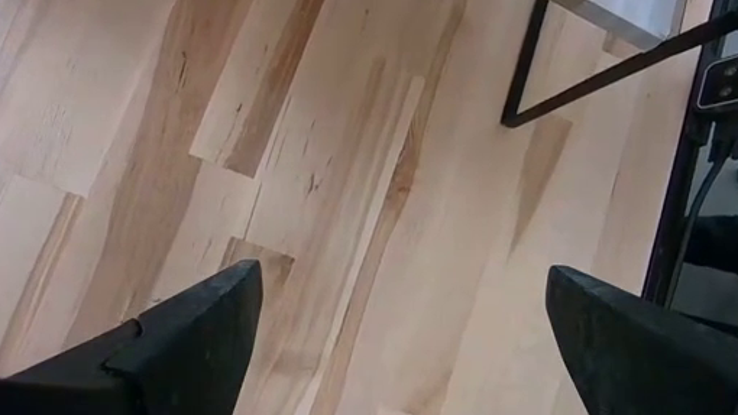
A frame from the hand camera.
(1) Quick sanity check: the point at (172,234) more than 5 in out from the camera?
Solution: Yes.
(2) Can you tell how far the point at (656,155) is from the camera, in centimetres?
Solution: 38.8 cm.
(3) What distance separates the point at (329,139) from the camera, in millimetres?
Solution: 319 mm.
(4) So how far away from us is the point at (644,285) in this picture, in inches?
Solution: 14.8 in.
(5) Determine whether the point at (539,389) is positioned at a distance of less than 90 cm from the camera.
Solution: Yes.
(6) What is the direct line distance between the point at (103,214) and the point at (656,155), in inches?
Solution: 16.4 in.
